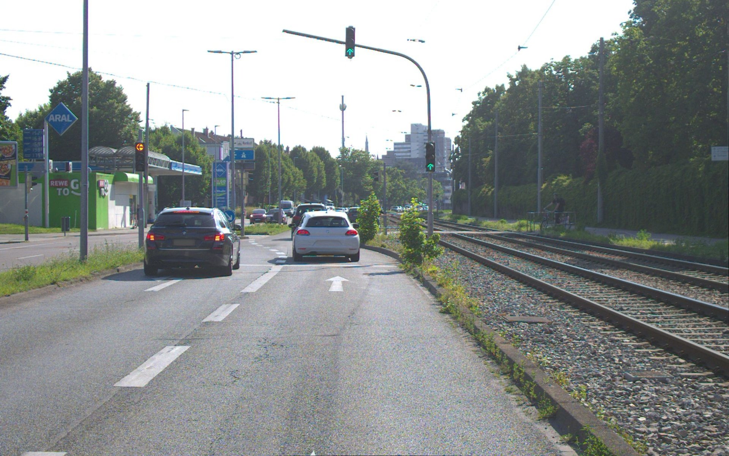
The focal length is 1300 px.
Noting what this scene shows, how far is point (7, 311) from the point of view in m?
19.1

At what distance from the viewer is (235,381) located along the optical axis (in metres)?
11.8

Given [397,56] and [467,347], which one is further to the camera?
[397,56]

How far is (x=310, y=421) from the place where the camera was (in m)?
9.55

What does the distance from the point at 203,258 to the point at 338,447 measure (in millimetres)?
18704

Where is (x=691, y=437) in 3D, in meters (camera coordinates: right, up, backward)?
(2.21, -1.43, -8.74)

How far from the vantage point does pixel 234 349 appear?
47.4 feet

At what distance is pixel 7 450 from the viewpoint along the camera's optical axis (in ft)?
27.8

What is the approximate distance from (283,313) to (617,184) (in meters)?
55.9

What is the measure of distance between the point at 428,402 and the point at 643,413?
1.75 m

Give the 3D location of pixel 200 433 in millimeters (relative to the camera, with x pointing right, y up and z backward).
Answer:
(-1133, -1460, -9134)

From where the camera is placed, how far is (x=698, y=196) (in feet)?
180

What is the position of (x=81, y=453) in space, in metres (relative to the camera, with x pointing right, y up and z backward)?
(-1.80, -1.47, -8.38)

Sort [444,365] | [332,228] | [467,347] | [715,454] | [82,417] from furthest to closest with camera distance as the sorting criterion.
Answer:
[332,228] → [467,347] → [444,365] → [82,417] → [715,454]

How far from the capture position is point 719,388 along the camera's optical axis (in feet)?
37.1

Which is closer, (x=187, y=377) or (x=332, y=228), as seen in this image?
(x=187, y=377)

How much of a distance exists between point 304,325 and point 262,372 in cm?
482

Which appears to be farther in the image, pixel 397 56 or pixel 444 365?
pixel 397 56

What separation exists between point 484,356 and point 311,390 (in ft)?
11.1

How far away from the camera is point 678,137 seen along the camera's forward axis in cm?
6384

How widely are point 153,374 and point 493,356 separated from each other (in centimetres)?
375

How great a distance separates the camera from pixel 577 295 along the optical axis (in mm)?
23589

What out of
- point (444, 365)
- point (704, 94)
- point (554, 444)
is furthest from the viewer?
point (704, 94)
